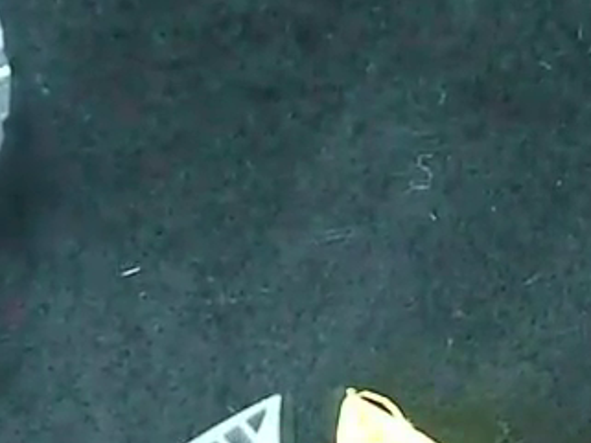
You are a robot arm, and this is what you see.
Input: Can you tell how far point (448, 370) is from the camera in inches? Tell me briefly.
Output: About 5.4in.
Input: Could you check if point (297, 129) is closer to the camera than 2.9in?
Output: no
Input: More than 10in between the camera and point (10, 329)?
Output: no
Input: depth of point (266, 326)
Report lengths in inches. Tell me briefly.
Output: 5.5in, roughly.
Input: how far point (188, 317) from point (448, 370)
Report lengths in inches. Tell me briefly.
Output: Roughly 1.7in.
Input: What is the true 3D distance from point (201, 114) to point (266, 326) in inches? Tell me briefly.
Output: Just about 1.5in.
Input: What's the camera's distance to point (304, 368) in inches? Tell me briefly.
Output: The camera is 5.4in from point (304, 368).
